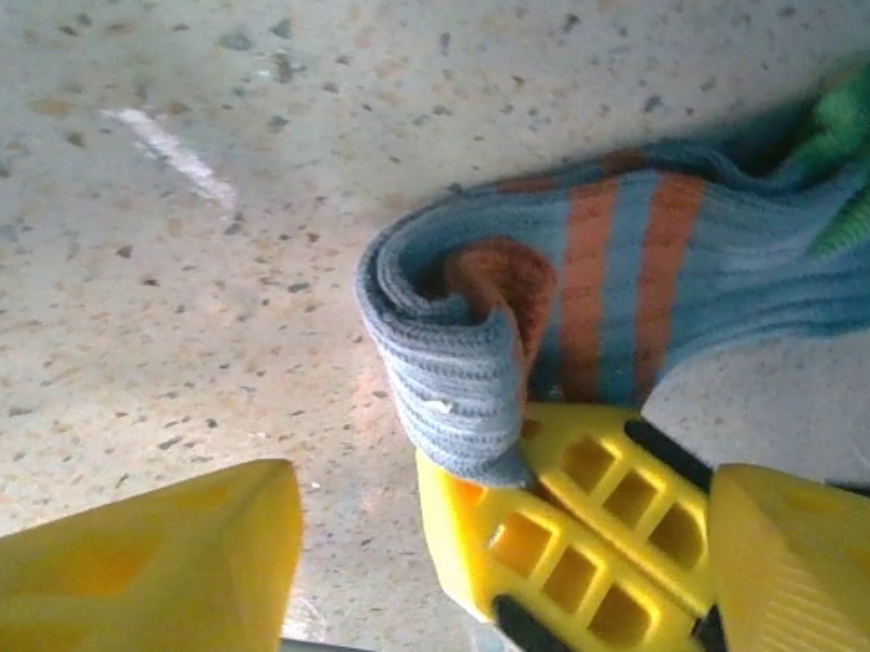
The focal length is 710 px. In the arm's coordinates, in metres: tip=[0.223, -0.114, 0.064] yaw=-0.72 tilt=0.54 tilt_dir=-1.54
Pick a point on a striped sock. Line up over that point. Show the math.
Striped sock: pixel (639, 262)
Going straight down, the gripper lands at: (401, 254)
Error right in the image ≈ 0.049 m
Error up in the image ≈ -0.024 m
Image right, in the arm's axes = (cos(yaw), sin(yaw)) = (cos(-0.72), sin(-0.72)) = (0.752, -0.659)
Image up, in the arm's axes = (-sin(yaw), cos(yaw)) = (0.659, 0.752)
Move = error right × image right + error up × image up = 0.049 × (0.752, -0.659) + (-0.024) × (0.659, 0.752) = (0.021, -0.050) m
Target = tip + move = (0.223, -0.114) + (0.021, -0.050) = (0.244, -0.164) m
Distance to move = √(0.021² + (-0.050)²) = 0.054 m
Already lined up (within 0.02 m)? 0.054 ≥ 0.02, so no
